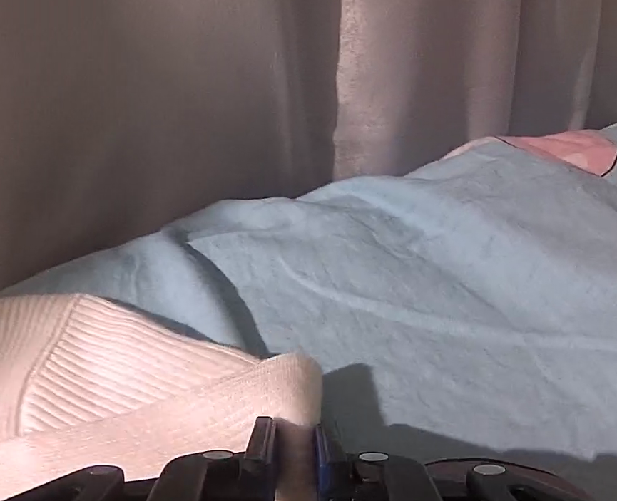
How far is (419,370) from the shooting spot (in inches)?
7.69

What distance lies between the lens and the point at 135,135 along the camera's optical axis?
34.9 cm

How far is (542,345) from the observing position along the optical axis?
193mm

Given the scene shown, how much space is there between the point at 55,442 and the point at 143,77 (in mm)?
246

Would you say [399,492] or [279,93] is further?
[279,93]

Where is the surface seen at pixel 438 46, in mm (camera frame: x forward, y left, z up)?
(356, -93, 148)

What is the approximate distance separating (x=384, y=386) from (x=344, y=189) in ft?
0.446

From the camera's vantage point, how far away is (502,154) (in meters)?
0.284

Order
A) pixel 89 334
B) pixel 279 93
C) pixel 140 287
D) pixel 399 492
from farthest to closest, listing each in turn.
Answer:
1. pixel 279 93
2. pixel 140 287
3. pixel 89 334
4. pixel 399 492

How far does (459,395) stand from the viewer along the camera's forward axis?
0.184 m

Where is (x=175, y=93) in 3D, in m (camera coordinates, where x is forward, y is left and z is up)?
(0.339, 0.088, 0.107)

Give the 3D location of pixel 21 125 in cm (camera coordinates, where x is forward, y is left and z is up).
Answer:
(31.4, 19.1, 8.9)

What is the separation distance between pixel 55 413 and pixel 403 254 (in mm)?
167

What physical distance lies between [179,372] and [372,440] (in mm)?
74

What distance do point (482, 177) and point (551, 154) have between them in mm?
66

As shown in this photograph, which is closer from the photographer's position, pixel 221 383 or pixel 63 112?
pixel 221 383

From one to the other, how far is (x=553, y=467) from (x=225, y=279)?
0.164 metres

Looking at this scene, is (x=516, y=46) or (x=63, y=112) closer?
(x=63, y=112)

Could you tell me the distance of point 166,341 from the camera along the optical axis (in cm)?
19.6

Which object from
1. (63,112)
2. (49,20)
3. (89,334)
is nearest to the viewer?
(89,334)

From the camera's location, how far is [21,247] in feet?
1.200

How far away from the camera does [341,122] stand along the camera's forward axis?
15.23 inches

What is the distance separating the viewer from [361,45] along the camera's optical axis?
0.349 m
